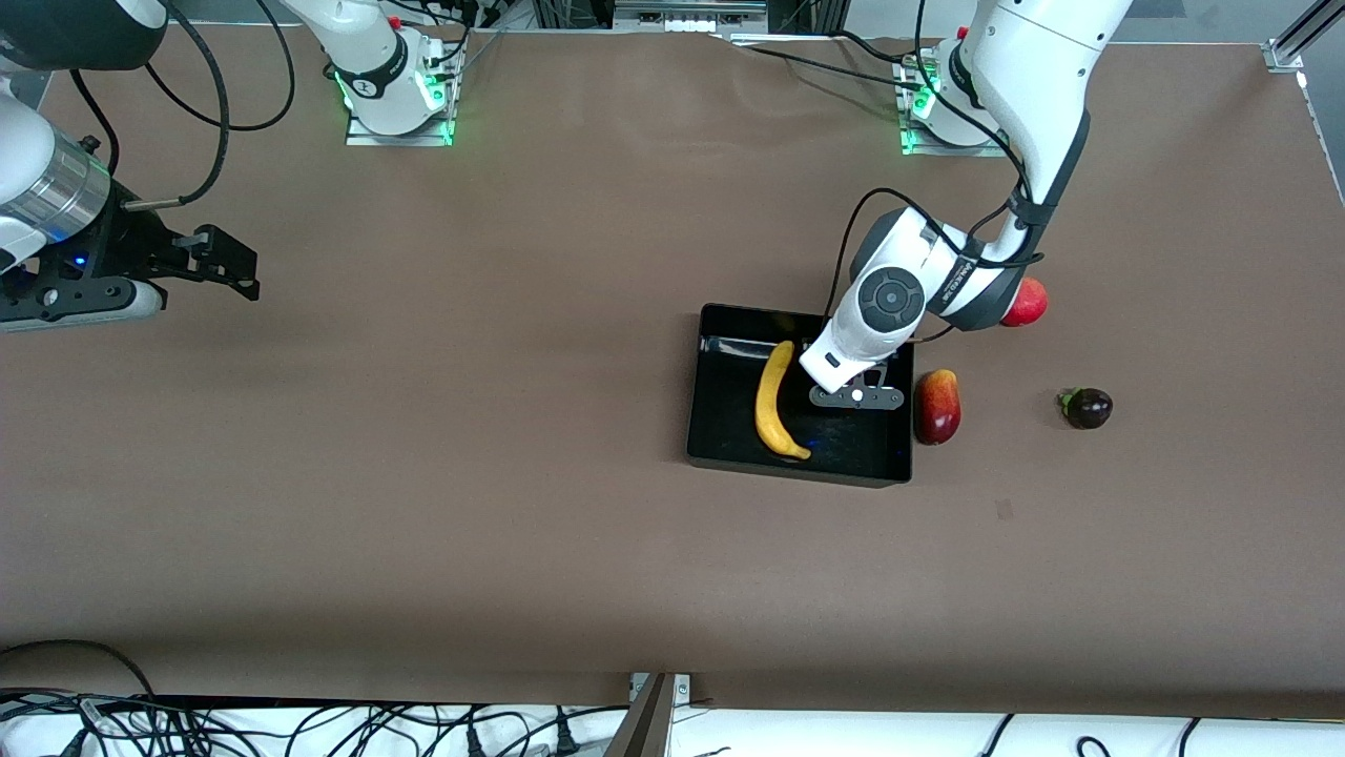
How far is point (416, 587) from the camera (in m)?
1.005
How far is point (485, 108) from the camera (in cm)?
128.1
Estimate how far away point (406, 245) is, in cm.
119.0
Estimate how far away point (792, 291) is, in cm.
116.1
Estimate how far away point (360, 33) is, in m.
1.073
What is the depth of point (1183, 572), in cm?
101.5
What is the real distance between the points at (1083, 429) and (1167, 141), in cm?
60.9
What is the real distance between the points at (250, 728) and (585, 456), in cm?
59.2
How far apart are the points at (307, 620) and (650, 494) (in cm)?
52.8
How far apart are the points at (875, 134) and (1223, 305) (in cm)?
65.1
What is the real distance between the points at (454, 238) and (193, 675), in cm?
76.2
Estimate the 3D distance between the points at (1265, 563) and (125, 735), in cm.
165.5
